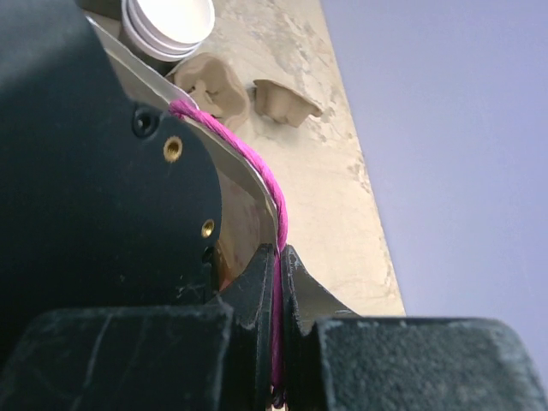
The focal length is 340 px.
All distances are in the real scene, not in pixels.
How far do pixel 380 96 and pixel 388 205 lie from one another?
0.217m

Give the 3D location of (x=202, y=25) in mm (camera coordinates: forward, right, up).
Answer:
(359, -84, 200)

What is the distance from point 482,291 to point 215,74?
22.49 inches

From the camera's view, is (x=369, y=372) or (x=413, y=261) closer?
(x=369, y=372)

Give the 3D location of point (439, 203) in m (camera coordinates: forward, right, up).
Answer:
(0.614, 0.291, 0.013)

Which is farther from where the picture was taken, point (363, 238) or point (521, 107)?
point (363, 238)

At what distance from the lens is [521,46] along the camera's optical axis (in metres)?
0.482

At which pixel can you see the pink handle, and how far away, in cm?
(282, 214), 13.2 cm

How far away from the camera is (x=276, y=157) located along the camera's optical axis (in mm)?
574

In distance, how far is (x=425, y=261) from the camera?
65.8 cm

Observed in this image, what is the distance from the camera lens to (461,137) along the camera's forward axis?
565 mm

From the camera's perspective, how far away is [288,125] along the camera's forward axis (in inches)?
23.72

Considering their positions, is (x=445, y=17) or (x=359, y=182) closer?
(x=445, y=17)

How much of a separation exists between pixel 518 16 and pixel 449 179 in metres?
0.254

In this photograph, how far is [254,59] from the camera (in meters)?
0.580

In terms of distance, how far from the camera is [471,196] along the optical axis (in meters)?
0.571

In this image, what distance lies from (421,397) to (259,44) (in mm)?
643

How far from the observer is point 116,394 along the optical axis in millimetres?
29
